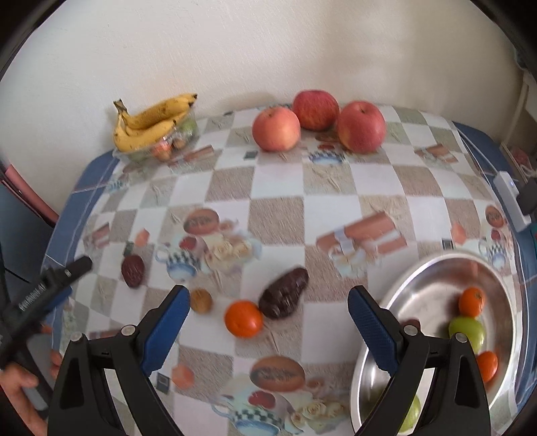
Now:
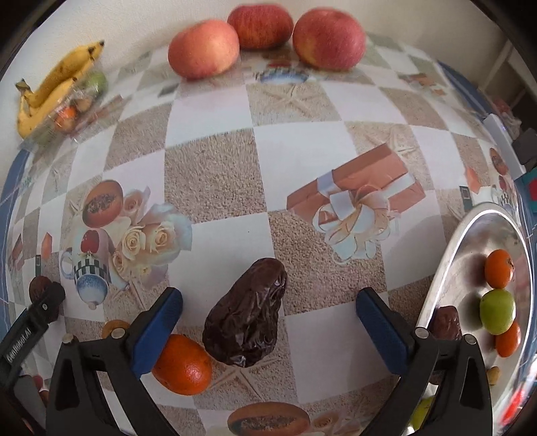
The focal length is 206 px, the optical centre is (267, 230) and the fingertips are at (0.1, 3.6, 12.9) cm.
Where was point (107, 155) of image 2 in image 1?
[207, 191]
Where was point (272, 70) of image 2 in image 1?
[320, 152]
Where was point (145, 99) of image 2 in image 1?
[234, 157]
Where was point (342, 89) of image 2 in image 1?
[364, 170]
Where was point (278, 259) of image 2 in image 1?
[306, 269]
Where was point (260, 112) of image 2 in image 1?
[309, 185]
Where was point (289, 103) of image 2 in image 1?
[327, 180]
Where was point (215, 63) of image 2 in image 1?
[284, 144]
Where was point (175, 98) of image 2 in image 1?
[256, 163]
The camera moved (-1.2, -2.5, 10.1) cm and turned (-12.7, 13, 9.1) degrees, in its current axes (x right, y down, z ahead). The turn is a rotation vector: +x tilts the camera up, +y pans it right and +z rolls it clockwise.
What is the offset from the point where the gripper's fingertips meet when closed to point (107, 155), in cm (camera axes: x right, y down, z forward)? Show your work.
Same point in image 1: (207, 191)
Lens distortion: too large to triangulate
Estimated depth ≈ 13.8 cm
Right of the camera ≈ -14.7 cm
Down from the camera ≈ -7.0 cm
Offset = (right, down, depth) - fingertips = (-14.7, -7.0, 13.8) - (0.1, 3.6, 12.9) = (-14.8, -10.6, 0.9) cm
If I closed now, would that point be between the fingertips? no
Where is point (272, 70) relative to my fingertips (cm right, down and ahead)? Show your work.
Same point in image 1: (320, 152)
Lens distortion: too large to triangulate
Estimated depth ≈ 15.9 cm
Right of the camera ≈ 0.4 cm
Down from the camera ≈ -15.8 cm
Offset = (right, down, depth) - fingertips = (0.4, -15.8, 15.9) - (0.1, 3.6, 12.9) = (0.3, -19.4, 3.0) cm
If I closed now, would that point be between the fingertips? no
